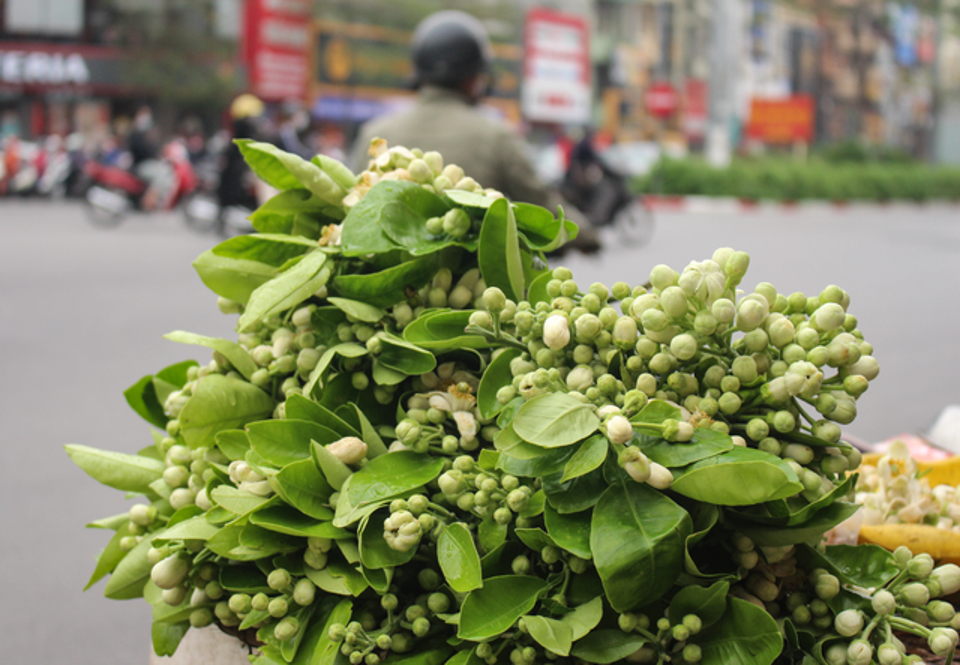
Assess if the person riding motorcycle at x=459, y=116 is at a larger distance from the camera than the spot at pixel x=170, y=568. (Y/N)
Y
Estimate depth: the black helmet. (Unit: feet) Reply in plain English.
About 16.0 ft.
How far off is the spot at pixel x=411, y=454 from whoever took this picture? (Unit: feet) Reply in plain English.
Approximately 9.0 ft.
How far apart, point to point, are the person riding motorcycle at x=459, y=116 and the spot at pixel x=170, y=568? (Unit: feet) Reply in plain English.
~8.1 ft
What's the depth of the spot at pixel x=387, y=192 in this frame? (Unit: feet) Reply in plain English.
Roughly 9.2 ft from the viewpoint.
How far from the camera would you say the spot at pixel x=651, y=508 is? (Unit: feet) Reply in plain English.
The spot at pixel x=651, y=508 sits about 8.4 ft away.
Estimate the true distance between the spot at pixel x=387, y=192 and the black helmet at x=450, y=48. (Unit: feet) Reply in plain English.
My estimate is 7.1 ft.
